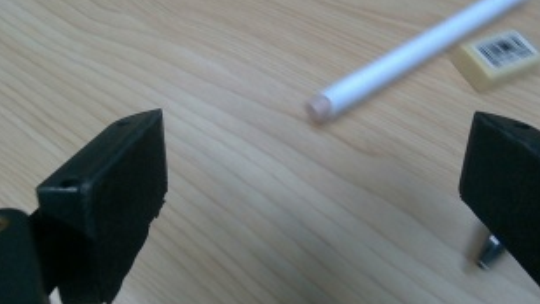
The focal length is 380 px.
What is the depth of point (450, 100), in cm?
17.7
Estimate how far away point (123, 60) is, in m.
0.192
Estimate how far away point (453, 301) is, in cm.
13.0
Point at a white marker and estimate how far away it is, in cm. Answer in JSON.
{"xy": [352, 89], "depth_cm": 16.7}
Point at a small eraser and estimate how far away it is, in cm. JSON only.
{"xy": [493, 60], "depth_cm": 17.4}
